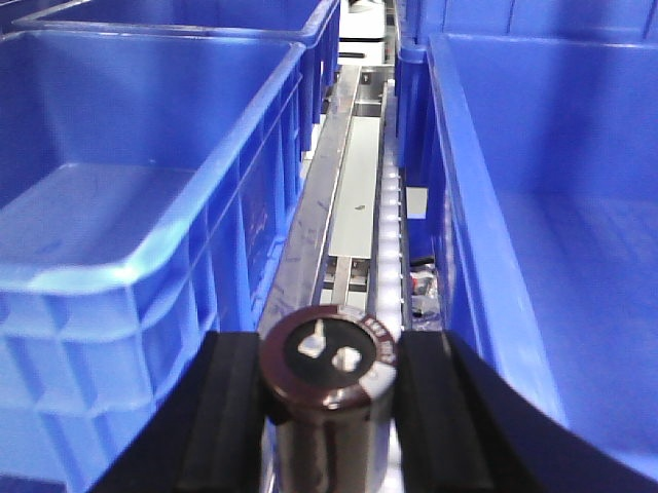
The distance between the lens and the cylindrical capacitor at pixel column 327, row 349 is 10 centimetres.
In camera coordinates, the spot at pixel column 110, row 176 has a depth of 61 centimetres.
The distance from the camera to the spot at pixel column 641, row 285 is 46 centimetres.
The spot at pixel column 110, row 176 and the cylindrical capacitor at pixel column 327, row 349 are 58 centimetres apart.
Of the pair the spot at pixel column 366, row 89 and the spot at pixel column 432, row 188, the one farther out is the spot at pixel column 366, row 89.
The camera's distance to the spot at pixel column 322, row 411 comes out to 9 centimetres.
